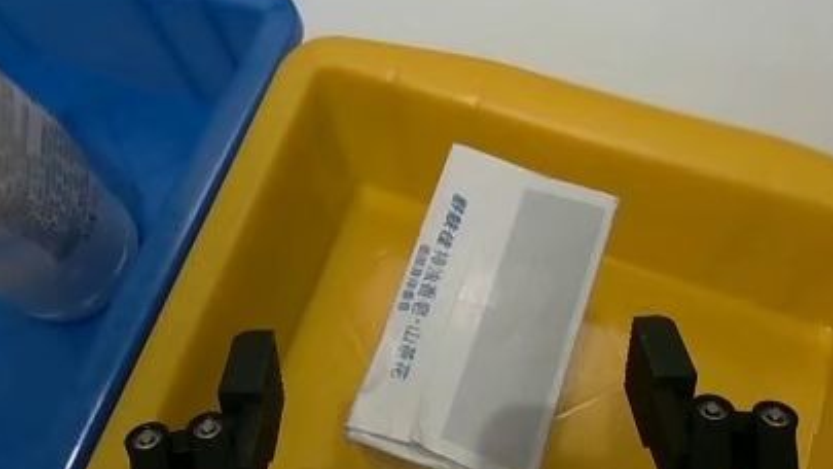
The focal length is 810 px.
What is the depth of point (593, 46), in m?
0.278
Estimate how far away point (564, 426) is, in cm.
23.2
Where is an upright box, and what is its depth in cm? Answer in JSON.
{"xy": [482, 319], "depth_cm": 13.4}
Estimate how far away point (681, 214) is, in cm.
20.1
